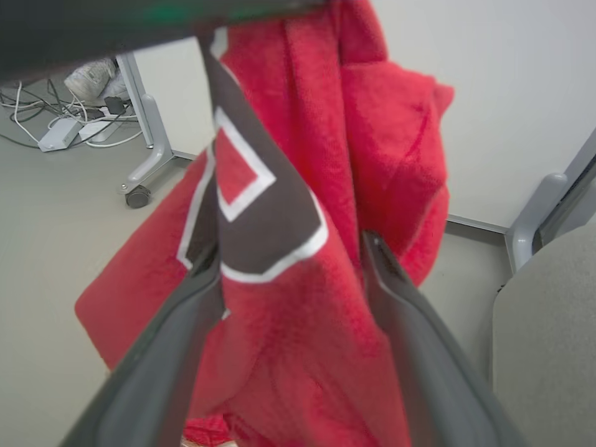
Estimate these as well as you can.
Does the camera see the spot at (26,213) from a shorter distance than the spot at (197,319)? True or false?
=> false
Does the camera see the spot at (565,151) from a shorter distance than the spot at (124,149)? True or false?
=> true
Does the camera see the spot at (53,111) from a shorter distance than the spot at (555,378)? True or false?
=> false
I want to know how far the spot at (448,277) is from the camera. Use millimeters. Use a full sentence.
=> From where the picture was taken, the spot at (448,277) is about 682 mm away.
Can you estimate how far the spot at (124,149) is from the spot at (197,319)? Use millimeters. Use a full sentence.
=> The estimated distance from the spot at (124,149) to the spot at (197,319) is 1151 mm.
